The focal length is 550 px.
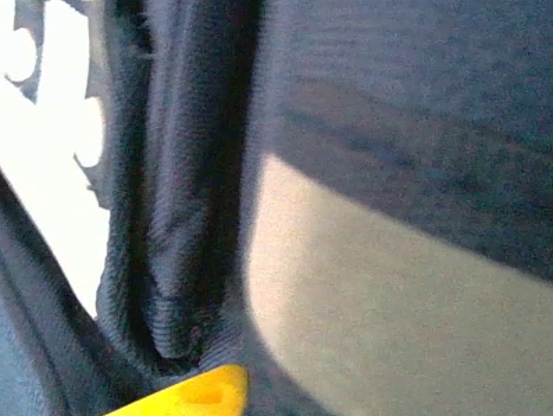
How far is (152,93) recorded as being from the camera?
0.377 ft

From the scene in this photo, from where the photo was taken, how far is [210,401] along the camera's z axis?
79 millimetres

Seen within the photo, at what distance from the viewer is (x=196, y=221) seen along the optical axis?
112mm

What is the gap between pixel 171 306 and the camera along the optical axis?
0.374ft

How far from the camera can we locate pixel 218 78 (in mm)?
107

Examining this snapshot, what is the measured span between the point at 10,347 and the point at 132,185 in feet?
0.24

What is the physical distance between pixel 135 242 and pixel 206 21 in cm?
4.8

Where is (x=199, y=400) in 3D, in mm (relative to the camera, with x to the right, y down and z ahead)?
(-11, 27, 79)

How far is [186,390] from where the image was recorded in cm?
8.1

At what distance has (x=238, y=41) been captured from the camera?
0.347 feet

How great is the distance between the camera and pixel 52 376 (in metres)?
0.14

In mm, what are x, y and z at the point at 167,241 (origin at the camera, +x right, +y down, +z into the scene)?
(-23, 7, 113)

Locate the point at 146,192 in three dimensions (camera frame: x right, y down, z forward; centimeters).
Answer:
(-2.8, -0.3, 11.6)

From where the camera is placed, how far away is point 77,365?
0.475ft
